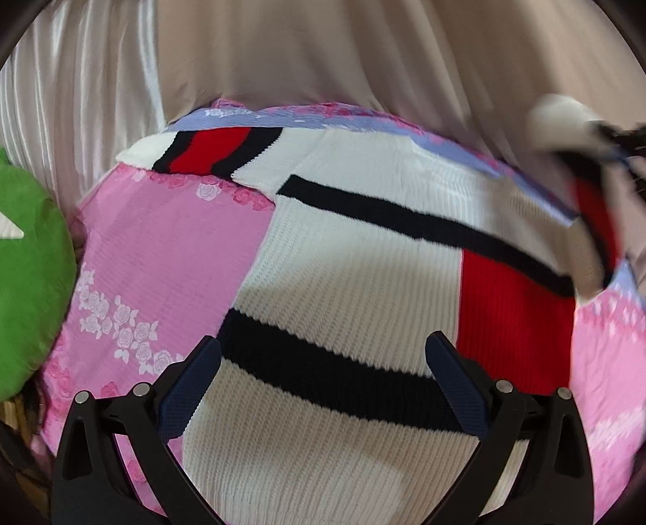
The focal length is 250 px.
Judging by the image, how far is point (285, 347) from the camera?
0.198m

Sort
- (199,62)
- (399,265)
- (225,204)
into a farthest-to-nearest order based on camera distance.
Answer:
(199,62)
(225,204)
(399,265)

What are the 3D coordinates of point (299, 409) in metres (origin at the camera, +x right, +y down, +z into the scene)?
(-0.018, 0.114, 0.171)

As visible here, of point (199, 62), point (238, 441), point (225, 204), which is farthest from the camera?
point (199, 62)

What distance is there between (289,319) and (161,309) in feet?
0.453

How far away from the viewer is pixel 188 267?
24.6 centimetres

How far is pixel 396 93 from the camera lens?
43.2cm

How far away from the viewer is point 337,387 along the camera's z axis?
18.3 cm

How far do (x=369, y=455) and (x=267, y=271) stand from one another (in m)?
0.189

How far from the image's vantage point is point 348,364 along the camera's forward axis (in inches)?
7.66

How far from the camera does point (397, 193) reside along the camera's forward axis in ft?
0.971

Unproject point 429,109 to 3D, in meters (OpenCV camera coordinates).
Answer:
(0.227, -0.324, 0.425)

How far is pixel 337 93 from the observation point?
0.458 meters

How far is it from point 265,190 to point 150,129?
37.6 cm

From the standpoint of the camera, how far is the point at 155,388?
0.210 ft

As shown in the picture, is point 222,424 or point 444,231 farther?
point 444,231

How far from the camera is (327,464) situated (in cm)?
14.9

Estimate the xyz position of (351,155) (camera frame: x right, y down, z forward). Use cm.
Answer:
(4.1, -15.0, 33.0)

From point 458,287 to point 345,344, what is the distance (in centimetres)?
13.3

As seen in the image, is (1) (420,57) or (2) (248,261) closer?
(2) (248,261)

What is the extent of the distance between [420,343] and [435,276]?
7.4 cm

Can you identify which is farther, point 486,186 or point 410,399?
point 486,186

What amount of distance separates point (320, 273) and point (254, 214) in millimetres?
112
